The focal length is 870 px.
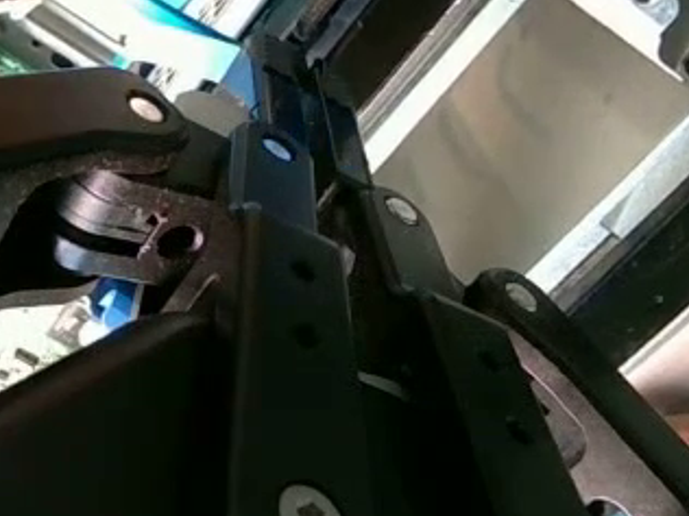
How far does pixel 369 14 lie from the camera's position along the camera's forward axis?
0.16 m

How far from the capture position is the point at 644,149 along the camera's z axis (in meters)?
0.17

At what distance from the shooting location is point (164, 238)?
11.1 centimetres

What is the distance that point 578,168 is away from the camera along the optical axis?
199 millimetres

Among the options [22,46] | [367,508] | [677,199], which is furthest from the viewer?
[22,46]

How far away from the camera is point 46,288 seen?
10.8cm

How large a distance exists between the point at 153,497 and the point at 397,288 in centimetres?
4.8

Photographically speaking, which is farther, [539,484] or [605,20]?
[605,20]

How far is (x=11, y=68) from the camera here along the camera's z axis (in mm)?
293

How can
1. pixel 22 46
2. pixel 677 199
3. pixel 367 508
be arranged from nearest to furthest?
pixel 367 508, pixel 677 199, pixel 22 46

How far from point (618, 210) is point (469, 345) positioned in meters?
0.09

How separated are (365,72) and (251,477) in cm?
11.2

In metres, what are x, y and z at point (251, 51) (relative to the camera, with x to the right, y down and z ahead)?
(-0.016, -0.036, 0.147)

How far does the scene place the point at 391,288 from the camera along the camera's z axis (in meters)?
0.11

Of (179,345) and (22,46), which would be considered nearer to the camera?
(179,345)

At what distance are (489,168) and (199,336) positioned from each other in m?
0.18

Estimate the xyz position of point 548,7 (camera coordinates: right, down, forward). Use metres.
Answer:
(0.063, -0.078, 0.271)

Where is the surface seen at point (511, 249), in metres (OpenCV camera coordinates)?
(0.038, -0.003, 0.205)

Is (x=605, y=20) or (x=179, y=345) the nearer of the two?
(x=179, y=345)

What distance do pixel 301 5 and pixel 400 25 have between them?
0.062ft

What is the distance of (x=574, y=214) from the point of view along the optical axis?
0.18 metres

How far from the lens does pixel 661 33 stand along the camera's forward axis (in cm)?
16.6

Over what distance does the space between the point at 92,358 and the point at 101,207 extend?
3.1 centimetres
